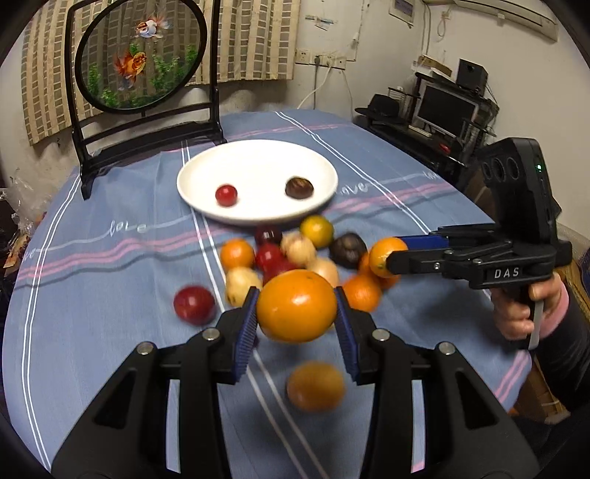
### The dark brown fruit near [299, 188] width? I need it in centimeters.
4.2 cm

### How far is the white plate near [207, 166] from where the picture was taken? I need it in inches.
14.9 in

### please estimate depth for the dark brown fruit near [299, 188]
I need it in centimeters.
32.7 cm

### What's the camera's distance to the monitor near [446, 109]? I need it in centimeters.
108.0 cm

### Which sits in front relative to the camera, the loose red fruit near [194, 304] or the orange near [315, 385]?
The orange

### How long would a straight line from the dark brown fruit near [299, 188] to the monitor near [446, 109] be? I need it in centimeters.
146.2 cm

